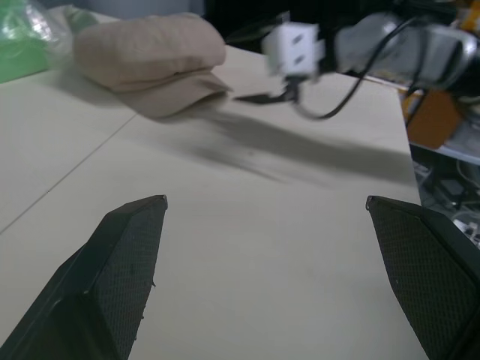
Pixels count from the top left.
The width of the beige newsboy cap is 0.143 meters.
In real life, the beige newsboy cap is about 0.215 meters long.
